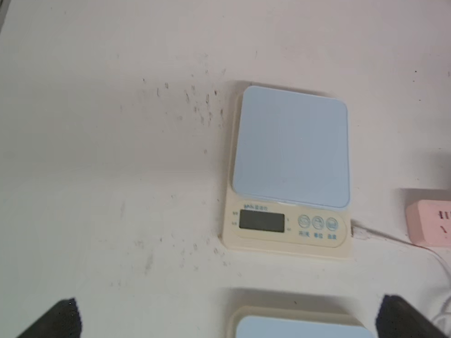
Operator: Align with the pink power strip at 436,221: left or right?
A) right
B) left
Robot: A) right
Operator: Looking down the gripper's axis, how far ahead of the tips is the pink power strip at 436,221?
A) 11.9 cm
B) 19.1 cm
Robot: B) 19.1 cm
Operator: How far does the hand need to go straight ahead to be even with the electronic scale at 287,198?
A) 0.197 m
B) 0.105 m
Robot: A) 0.197 m
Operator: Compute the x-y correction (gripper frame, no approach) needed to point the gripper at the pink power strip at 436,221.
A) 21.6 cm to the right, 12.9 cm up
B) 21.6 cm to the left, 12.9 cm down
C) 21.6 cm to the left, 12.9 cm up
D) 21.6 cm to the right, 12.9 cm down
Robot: D) 21.6 cm to the right, 12.9 cm down
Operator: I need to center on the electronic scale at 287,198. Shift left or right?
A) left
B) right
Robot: B) right
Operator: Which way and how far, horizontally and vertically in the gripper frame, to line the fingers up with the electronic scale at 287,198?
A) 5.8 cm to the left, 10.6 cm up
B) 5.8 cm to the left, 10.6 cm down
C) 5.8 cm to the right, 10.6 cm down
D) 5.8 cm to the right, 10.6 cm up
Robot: C) 5.8 cm to the right, 10.6 cm down
